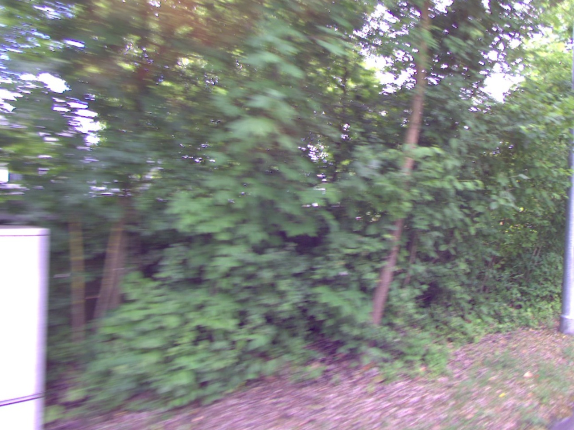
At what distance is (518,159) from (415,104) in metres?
2.02

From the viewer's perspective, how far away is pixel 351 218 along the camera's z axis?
3.48m

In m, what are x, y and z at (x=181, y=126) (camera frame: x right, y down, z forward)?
(-0.75, -0.61, 3.19)

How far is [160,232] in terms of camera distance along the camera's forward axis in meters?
3.20

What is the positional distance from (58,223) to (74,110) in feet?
2.47

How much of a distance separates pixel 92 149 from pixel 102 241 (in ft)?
2.11

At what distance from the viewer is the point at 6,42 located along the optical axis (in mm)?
2258

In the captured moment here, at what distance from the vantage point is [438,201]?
4.30 m

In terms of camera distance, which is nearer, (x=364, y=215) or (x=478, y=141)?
(x=364, y=215)

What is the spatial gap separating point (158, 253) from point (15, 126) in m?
1.21

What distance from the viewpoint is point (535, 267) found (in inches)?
230

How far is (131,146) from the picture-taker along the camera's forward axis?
2.76 metres

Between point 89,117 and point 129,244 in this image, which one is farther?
point 129,244

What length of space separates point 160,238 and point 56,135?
977 mm

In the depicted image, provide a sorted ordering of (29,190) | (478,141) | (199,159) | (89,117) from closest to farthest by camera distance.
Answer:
(29,190), (89,117), (199,159), (478,141)

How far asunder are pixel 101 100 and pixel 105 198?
699mm

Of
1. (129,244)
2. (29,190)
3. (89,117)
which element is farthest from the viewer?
(129,244)

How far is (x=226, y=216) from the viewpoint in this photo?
9.71ft

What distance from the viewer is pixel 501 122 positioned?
3.89 metres

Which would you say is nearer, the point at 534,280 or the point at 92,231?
the point at 92,231

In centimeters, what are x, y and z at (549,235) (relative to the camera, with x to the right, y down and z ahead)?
(364, 27, 602)

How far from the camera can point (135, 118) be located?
10.0ft

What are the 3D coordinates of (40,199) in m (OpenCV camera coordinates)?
(-1.56, -0.09, 2.85)
